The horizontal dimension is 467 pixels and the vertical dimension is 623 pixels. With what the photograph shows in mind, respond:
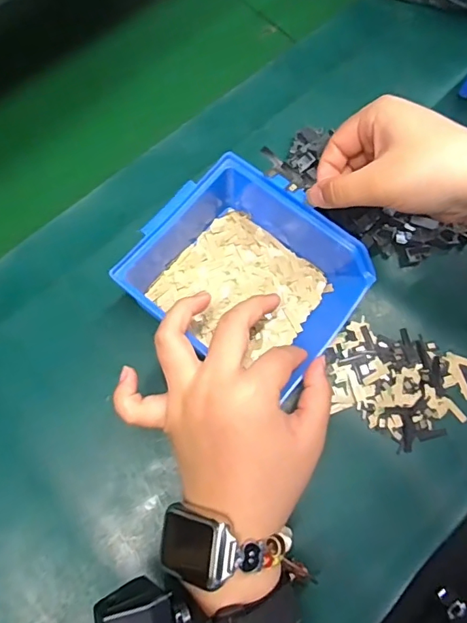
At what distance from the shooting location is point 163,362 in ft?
0.919

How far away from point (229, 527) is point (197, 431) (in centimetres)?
5.0

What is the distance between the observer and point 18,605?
0.317m

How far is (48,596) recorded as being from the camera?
319 mm

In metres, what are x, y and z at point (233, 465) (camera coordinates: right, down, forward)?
(0.001, 0.079, 0.258)

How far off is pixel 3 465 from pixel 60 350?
8.2 cm

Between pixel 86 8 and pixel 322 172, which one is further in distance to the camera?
pixel 86 8

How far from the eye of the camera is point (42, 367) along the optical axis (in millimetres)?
352

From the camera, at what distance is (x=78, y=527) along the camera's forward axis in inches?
13.00

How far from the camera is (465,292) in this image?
1.228 ft

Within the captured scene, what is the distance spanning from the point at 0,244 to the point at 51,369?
0.138 m

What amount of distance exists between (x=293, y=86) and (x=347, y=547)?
0.361 metres

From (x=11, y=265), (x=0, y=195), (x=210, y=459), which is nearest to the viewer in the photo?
(x=210, y=459)

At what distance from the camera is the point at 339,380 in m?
0.352

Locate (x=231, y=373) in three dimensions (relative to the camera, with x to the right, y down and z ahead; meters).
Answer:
(-0.001, 0.033, 0.269)

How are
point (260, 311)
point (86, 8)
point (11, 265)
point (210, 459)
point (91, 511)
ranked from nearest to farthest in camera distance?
1. point (210, 459)
2. point (260, 311)
3. point (91, 511)
4. point (11, 265)
5. point (86, 8)

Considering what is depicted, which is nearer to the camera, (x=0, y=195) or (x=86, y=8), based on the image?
(x=0, y=195)

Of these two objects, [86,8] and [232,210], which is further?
[86,8]

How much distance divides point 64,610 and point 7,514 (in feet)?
0.225

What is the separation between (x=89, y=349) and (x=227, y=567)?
178 millimetres

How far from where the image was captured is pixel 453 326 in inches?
14.49

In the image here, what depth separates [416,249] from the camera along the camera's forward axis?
37.6 centimetres

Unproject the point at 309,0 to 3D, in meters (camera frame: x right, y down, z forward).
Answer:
(0.075, -0.306, 0.460)
